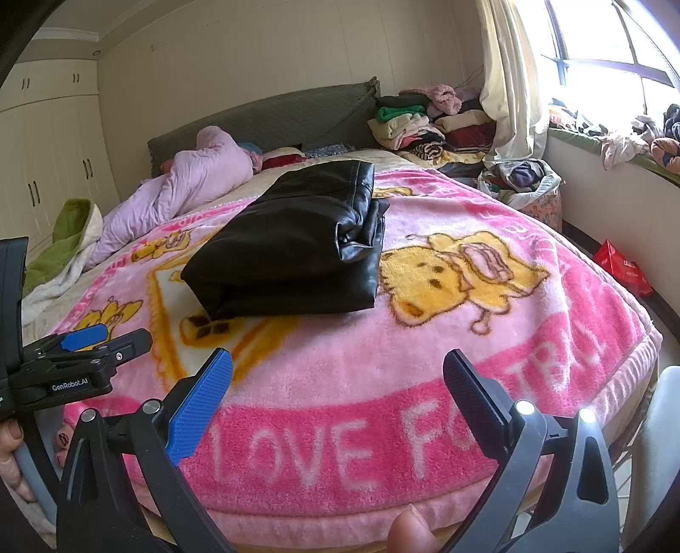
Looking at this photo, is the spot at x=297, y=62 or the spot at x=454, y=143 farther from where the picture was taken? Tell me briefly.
The more distant is the spot at x=297, y=62.

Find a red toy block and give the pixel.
No red toy block in view, so I can't say.

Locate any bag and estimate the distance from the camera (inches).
x=521, y=181, 44 inches

